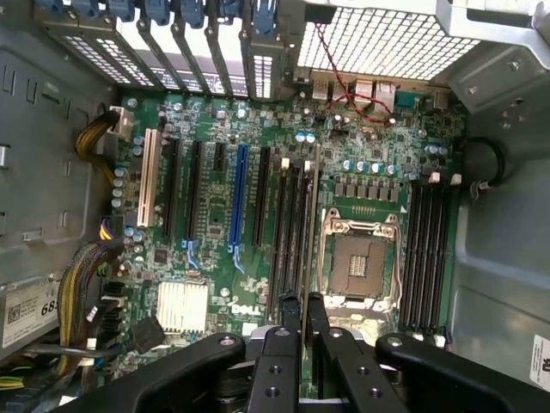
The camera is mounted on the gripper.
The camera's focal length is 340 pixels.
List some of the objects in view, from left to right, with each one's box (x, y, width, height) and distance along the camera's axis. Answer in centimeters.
black yellow cable bundle: [55, 243, 52, 133]; 22.6 cm
black yellow cable bundle: [76, 110, 43, 73]; 23.9 cm
green computer motherboard: [108, 90, 357, 287]; 31.3 cm
black cable connector: [126, 316, 39, 38]; 26.0 cm
black memory slot: [163, 139, 19, 100]; 30.3 cm
black memory slot: [185, 141, 18, 99]; 30.6 cm
black memory slot: [213, 142, 14, 29]; 30.5 cm
blue expansion slot: [228, 145, 20, 129]; 30.3 cm
black memory slot: [253, 146, 18, 100]; 30.9 cm
black memory slot: [266, 171, 21, 146]; 31.2 cm
black memory slot: [278, 167, 23, 126]; 31.2 cm
black memory slot: [291, 176, 21, 120]; 31.2 cm
red wire: [315, 24, 78, 99]; 29.6 cm
black memory slot: [400, 184, 21, 143]; 31.6 cm
black memory slot: [412, 188, 21, 141]; 31.5 cm
black memory slot: [420, 187, 23, 142]; 31.7 cm
black memory slot: [431, 188, 23, 141]; 31.5 cm

